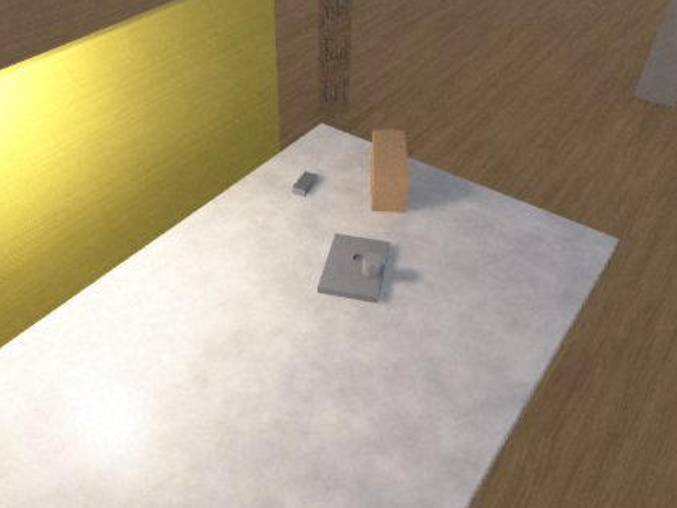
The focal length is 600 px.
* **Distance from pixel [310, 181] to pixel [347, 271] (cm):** 28.0 centimeters
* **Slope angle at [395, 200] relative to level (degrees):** 90°
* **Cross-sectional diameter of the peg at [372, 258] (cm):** 3.1 centimeters
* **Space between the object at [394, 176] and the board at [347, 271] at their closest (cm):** 10.1 centimeters
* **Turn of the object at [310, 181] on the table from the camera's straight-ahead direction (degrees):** 22°
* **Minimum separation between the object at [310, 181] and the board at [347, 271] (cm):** 14.7 centimeters
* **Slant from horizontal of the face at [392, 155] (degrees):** 0°
